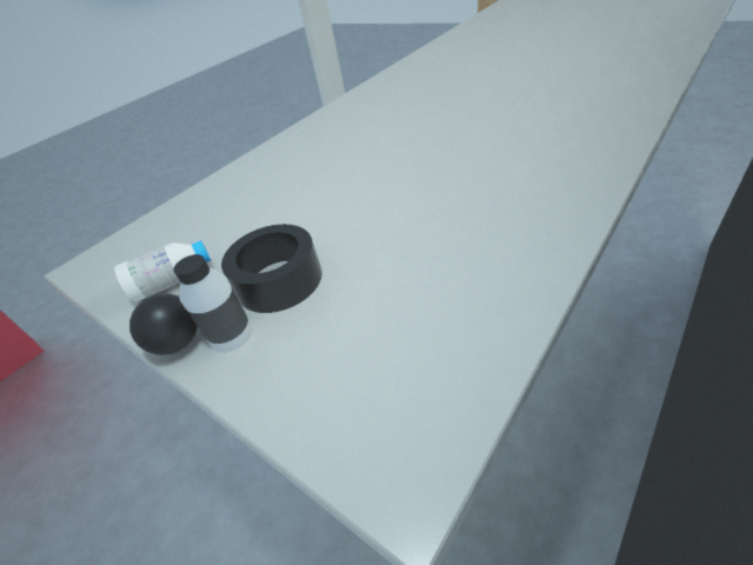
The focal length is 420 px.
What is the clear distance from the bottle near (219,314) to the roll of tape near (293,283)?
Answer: 0.013 meters.
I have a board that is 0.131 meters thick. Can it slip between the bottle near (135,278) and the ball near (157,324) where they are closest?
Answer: Nope.
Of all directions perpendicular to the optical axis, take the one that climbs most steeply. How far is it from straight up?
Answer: 42 deg.
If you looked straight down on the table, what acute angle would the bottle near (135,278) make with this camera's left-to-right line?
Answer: 28 deg.
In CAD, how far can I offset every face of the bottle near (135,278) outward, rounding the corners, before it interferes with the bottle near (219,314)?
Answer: 0.097 meters.
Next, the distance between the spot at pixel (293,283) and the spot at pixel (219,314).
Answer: 0.089 meters.
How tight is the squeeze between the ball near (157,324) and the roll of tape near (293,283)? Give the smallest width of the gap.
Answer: 0.047 meters.
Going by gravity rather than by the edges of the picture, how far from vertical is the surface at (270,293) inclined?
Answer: 0 deg.
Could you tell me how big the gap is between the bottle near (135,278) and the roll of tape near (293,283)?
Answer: 0.046 meters.
